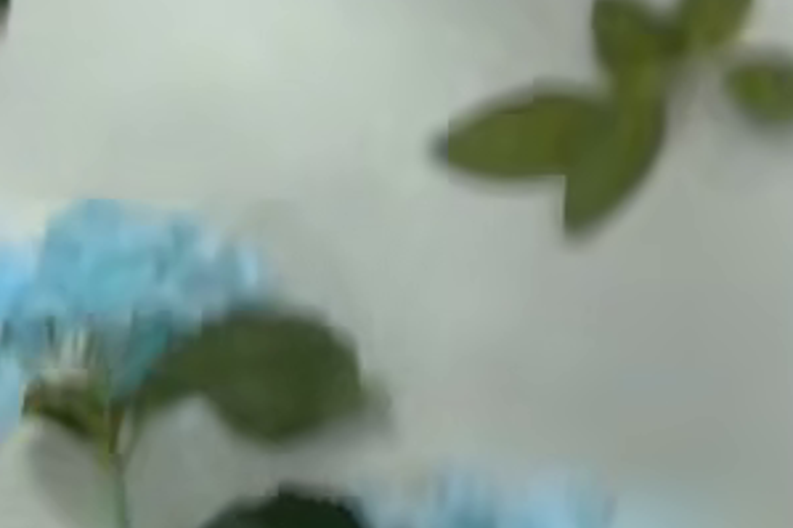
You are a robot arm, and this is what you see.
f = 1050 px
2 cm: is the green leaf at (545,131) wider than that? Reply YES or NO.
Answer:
YES
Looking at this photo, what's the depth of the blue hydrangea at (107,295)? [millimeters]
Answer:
Somewhere near 377 mm.
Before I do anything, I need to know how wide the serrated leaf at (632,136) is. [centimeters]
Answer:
Roughly 2.6 cm.
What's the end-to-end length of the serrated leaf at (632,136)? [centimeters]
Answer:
My estimate is 5.9 cm.
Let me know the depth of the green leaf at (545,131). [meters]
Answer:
Maybe 0.425 m.
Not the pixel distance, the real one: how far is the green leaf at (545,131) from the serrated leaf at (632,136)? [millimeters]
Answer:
Best guess: 41 mm.
